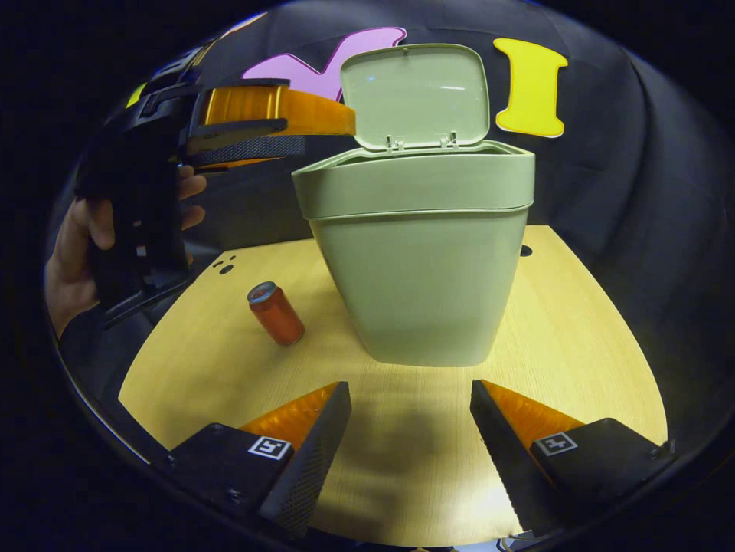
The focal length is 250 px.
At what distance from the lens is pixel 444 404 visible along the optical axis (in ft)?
0.79

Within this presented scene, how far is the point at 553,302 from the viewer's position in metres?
0.31

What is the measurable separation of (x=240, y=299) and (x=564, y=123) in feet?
2.85

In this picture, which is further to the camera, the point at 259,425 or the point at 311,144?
the point at 311,144

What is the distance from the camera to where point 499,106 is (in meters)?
0.31

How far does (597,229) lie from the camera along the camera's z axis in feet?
1.49

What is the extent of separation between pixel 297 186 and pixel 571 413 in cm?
37.7

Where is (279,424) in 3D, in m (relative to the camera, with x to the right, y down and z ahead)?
(-0.045, 0.077, 0.091)

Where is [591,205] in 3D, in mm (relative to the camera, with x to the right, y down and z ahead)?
(559, -217, 412)

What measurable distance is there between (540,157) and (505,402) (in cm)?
54.5

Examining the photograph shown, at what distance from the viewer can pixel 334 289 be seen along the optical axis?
495 millimetres

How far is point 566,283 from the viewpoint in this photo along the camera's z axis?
0.33 m

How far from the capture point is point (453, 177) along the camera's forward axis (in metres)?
0.13

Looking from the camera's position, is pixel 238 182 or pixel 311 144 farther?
pixel 238 182

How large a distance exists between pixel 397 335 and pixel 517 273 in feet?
0.94

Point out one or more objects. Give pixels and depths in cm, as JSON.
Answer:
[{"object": "pop can", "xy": [276, 314], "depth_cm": 35.0}, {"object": "garbage bin", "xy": [422, 267], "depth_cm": 18.8}]

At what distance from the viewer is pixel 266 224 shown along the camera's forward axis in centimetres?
67.9

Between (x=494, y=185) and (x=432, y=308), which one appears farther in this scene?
(x=432, y=308)
